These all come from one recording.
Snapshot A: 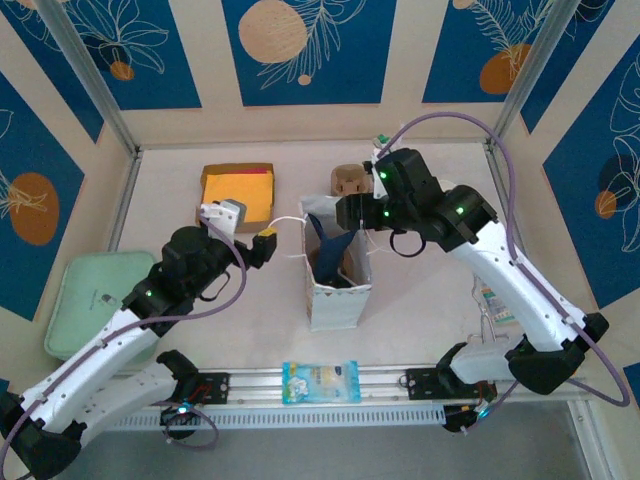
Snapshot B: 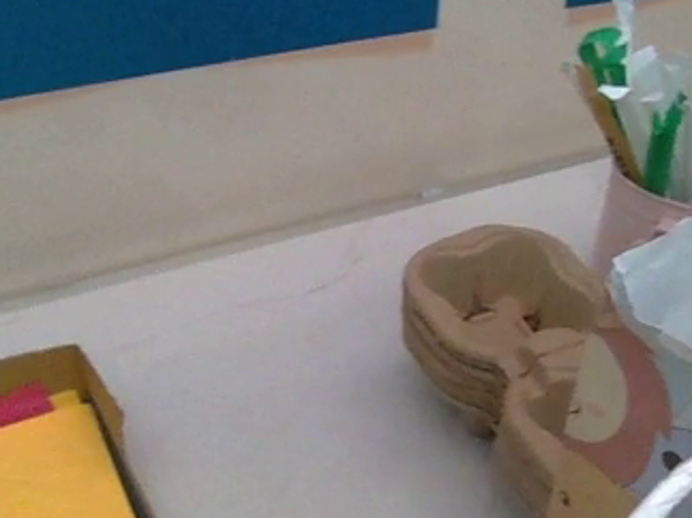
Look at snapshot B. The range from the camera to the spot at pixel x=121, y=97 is 59 cm.
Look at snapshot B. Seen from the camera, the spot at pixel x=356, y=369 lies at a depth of 54 cm.
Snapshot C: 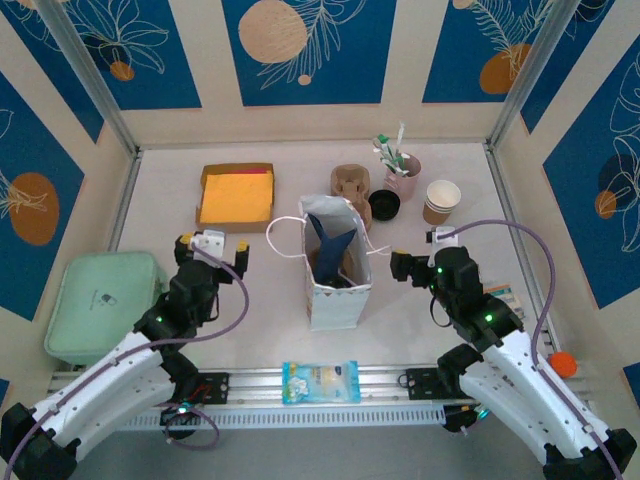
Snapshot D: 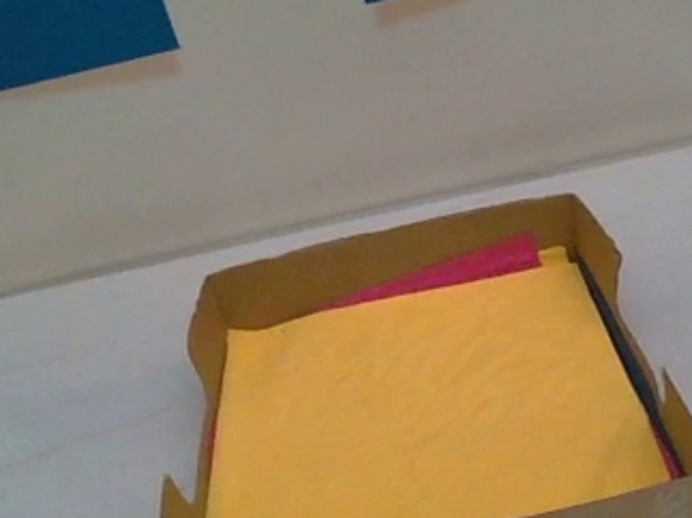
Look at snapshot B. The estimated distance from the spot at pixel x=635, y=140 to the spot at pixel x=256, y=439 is 28 cm.
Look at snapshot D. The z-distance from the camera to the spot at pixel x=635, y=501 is 28 cm.
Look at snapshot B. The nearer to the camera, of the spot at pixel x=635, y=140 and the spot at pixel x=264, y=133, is the spot at pixel x=635, y=140.
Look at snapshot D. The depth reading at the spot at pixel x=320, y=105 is 60 cm.
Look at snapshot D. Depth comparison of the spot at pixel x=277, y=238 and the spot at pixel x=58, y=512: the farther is the spot at pixel x=277, y=238.
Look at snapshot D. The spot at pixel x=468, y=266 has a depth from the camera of 47 cm.
